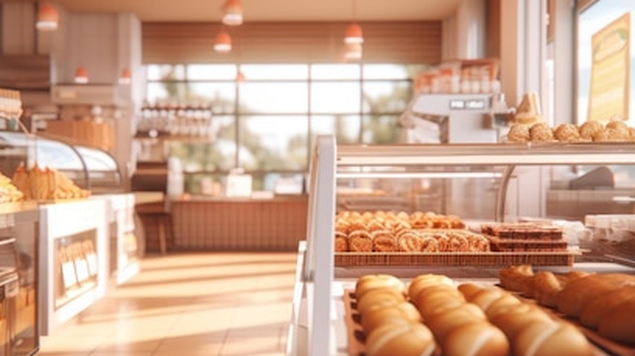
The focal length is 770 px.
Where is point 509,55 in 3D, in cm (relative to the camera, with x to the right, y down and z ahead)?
(132, -84, 547)

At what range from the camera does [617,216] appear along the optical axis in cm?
269

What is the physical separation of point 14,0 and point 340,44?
183 inches

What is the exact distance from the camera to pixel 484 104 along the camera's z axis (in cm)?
525

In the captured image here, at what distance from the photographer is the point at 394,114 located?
39.0ft

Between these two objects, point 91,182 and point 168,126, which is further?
point 168,126

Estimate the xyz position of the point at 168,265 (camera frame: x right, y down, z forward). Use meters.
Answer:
(-1.77, 1.04, 9.03)

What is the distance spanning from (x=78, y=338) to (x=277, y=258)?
5.24 metres

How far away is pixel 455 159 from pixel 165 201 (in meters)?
8.61

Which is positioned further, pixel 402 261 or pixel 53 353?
pixel 53 353

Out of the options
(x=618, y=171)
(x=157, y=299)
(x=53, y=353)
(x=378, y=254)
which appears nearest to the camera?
(x=378, y=254)

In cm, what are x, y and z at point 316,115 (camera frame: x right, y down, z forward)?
(-2, -95, 1186)

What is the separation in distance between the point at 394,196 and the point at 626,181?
1.67m

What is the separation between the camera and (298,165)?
458 inches

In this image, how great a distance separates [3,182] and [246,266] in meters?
5.25

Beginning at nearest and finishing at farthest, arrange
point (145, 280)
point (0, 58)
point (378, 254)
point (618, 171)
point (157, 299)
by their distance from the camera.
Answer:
point (378, 254) < point (618, 171) < point (157, 299) < point (145, 280) < point (0, 58)

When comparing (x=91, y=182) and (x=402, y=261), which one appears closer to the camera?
(x=402, y=261)

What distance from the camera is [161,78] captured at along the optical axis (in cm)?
1159

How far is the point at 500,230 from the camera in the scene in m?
2.41

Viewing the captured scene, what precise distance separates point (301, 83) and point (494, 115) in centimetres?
683

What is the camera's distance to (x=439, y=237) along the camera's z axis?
2.39m

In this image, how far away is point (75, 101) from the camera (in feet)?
33.4

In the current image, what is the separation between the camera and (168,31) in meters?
11.4
